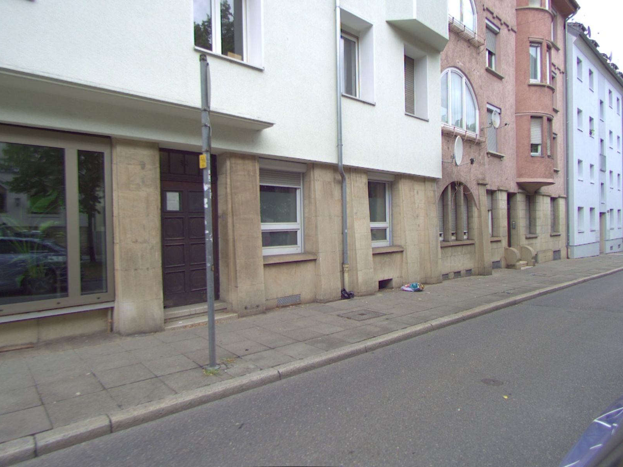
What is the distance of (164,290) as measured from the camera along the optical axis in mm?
6309

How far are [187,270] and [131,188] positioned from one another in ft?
5.62

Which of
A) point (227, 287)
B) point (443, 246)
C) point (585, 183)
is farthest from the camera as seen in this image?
point (585, 183)

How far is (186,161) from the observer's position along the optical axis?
658cm

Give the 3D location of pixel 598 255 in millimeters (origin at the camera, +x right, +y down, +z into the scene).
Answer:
(17170, 1264, 23909)

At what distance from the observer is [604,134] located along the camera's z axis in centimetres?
2683

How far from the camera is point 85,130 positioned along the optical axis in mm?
5104

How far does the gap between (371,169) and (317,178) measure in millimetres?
2091

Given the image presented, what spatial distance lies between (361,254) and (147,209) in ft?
16.4

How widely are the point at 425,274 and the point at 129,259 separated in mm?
8210

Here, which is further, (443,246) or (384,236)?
(443,246)

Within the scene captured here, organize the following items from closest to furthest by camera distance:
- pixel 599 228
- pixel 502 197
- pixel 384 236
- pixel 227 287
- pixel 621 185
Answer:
pixel 227 287
pixel 384 236
pixel 502 197
pixel 599 228
pixel 621 185

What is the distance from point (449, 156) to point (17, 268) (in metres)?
12.2

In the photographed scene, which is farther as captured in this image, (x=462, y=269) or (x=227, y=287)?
(x=462, y=269)

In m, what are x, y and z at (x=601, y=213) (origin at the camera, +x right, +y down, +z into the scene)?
(19.07, -1.27, 26.23)

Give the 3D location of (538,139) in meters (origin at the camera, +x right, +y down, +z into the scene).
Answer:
(10.11, -4.02, 17.65)

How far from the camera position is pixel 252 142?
692 centimetres

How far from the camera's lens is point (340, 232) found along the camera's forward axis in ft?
28.8

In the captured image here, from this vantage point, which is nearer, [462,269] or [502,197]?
[462,269]

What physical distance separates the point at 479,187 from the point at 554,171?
680cm

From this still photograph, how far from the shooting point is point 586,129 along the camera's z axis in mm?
23598

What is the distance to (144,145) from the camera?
5717 millimetres

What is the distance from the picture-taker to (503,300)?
340 inches
